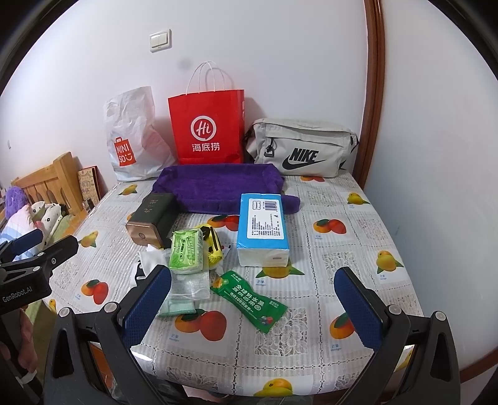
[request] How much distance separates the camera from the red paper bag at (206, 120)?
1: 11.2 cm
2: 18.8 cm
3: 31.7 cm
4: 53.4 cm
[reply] 4
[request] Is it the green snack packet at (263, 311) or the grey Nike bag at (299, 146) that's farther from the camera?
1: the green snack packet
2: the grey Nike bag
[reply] 2
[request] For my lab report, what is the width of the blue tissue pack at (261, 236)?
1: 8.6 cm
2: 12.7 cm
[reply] 1
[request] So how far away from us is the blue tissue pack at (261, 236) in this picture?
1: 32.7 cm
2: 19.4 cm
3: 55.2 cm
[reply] 1
